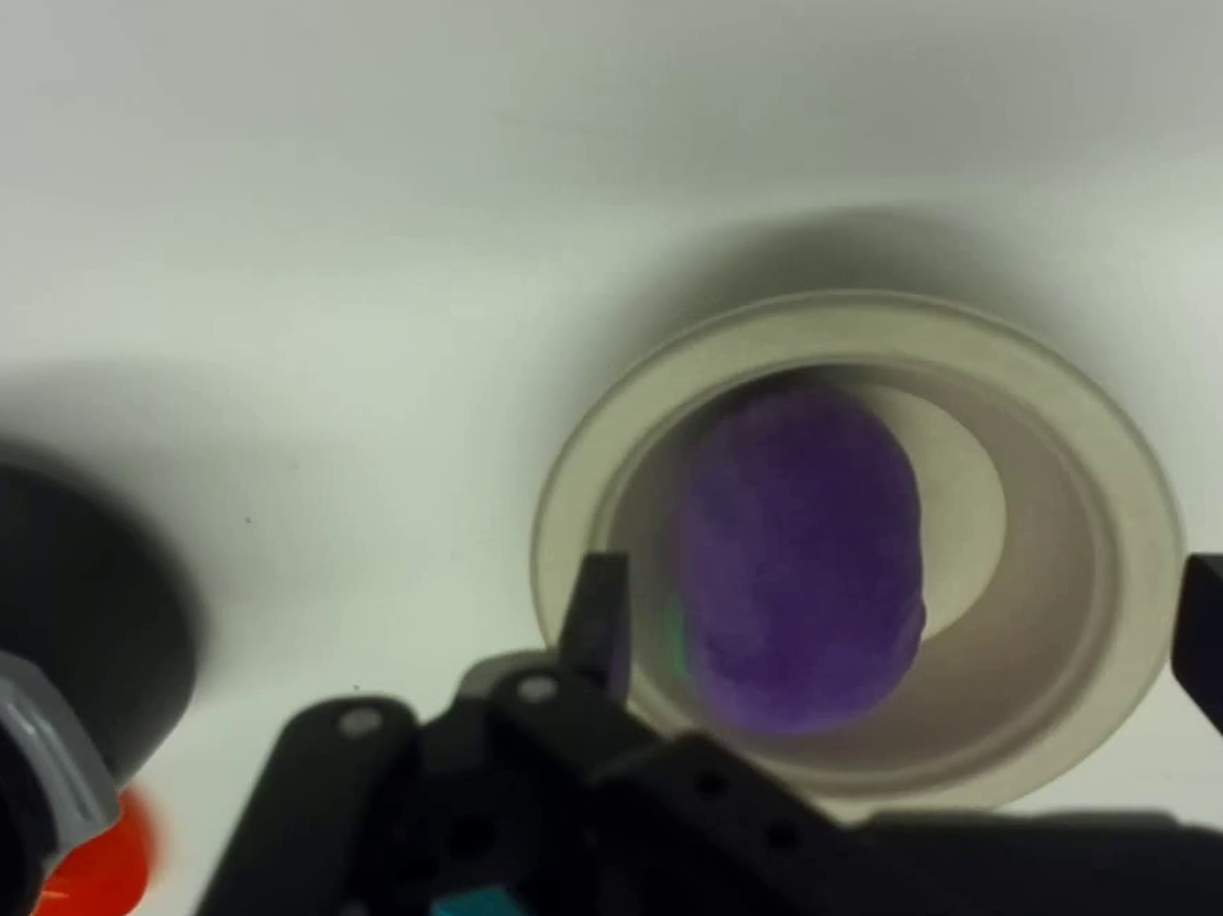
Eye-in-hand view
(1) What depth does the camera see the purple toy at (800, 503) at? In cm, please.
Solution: 21.9 centimeters or so.
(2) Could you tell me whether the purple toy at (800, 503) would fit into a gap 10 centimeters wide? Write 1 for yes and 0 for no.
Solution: 1
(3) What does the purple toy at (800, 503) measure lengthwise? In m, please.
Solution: Somewhere around 0.077 meters.
